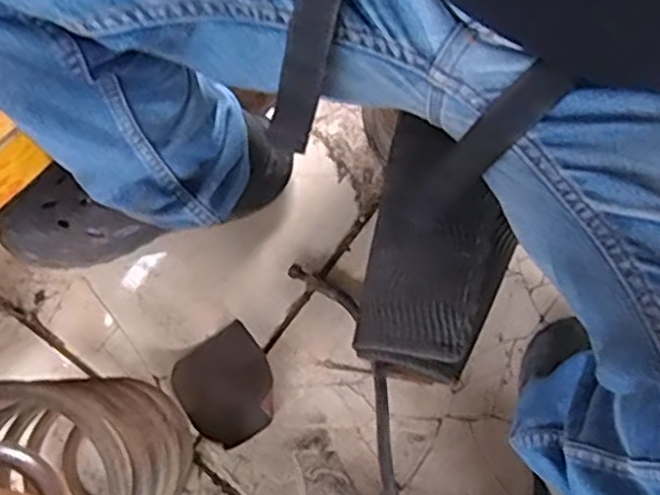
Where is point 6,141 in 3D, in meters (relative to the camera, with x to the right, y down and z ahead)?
(-0.257, -0.084, 0.570)

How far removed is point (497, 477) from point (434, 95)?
0.40m

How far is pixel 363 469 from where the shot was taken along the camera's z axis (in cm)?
66.2

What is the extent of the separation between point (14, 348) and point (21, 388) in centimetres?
30.1

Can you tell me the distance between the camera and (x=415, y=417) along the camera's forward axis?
671 mm

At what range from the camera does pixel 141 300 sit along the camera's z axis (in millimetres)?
714

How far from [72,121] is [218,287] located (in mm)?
256

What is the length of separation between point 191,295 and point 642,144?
485 mm

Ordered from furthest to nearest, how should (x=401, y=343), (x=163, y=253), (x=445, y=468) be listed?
(x=163, y=253)
(x=445, y=468)
(x=401, y=343)

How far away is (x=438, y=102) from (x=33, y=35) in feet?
0.75

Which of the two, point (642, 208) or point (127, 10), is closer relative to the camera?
point (642, 208)

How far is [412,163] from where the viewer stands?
1.742ft

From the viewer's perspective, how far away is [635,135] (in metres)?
0.34

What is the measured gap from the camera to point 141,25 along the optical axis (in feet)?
1.20

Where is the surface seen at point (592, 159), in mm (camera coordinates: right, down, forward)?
(131, -44, 348)

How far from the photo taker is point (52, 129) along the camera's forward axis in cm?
48.6

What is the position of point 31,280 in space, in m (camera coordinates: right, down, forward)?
(-0.299, 0.033, 0.718)

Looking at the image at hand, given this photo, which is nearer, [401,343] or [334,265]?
[401,343]

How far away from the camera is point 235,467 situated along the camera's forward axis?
66.8cm

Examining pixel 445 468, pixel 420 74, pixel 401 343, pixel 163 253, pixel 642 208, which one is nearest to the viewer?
pixel 642 208

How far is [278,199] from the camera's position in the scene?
0.72m

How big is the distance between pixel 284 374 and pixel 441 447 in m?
0.16

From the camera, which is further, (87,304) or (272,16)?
(87,304)
